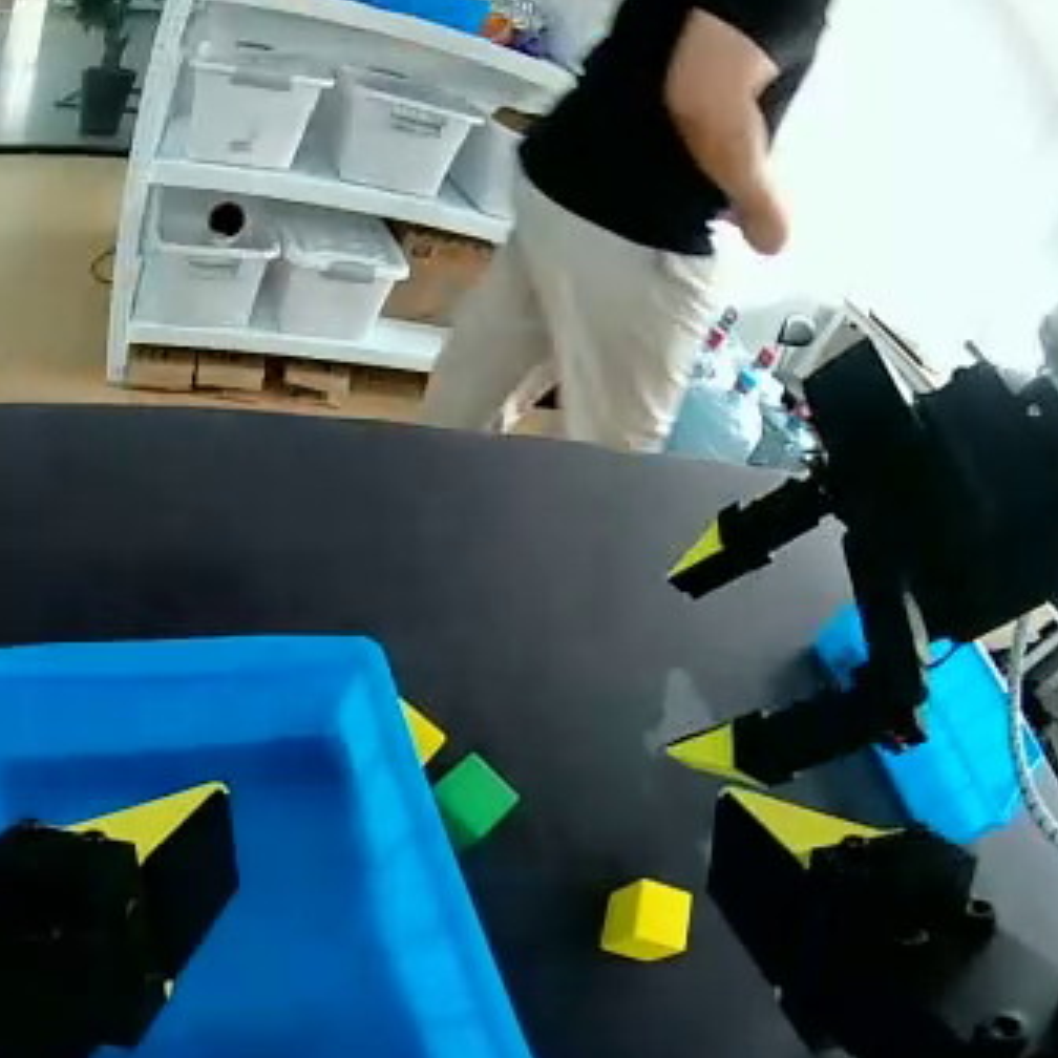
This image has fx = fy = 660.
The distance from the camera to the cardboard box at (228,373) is 148.3 centimeters.
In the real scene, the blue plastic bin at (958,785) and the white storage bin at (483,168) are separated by 149.4 centimeters, point to point.
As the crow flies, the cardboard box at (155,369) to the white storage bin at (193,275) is 25.5 centimeters.
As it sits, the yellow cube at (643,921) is 2.8 centimeters tall.
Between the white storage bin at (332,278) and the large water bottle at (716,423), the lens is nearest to the white storage bin.
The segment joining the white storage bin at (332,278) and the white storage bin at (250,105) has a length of 45.9 centimeters.
